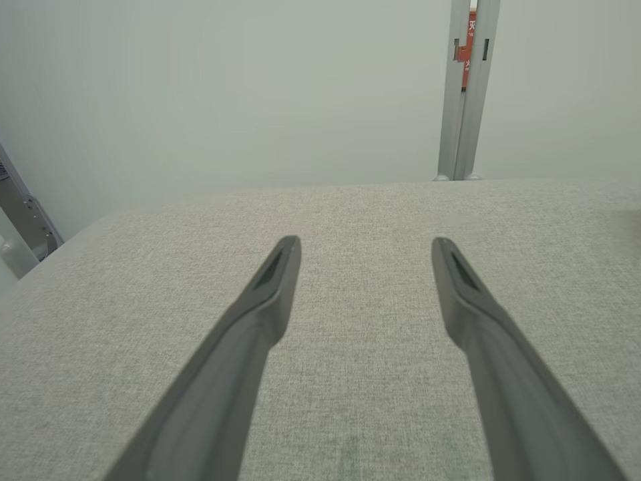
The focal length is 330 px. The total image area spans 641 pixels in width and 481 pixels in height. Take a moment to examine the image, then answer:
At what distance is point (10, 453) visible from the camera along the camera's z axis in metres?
0.187

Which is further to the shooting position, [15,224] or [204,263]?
[15,224]

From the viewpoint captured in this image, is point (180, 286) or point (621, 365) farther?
point (180, 286)

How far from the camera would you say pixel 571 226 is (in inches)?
10.80

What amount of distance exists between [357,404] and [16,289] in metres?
0.351

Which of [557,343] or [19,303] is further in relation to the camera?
[19,303]

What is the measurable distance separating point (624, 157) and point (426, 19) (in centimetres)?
51.5

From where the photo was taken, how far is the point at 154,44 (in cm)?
60.5

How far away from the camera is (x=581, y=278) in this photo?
22.1cm

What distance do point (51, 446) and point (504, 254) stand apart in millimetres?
322

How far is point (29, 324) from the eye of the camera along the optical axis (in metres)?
0.274

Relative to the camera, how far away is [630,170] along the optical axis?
2.025 ft

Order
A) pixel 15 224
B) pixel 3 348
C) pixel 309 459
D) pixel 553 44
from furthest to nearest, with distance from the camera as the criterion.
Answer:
pixel 15 224 → pixel 553 44 → pixel 3 348 → pixel 309 459

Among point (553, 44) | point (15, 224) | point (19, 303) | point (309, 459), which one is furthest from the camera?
point (15, 224)

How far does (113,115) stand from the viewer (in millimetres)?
695

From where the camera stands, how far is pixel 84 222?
87.7 cm

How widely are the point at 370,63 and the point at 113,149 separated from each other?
1.910ft

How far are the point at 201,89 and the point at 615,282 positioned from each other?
2.291 ft

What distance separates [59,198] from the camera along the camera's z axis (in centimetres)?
83.9

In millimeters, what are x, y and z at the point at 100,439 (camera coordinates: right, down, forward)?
(-119, 109, 186)

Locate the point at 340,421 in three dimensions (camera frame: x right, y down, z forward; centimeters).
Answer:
(1.1, 9.5, 17.3)

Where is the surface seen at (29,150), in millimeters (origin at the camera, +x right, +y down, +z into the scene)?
(-657, -203, 767)

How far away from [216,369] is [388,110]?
644 millimetres
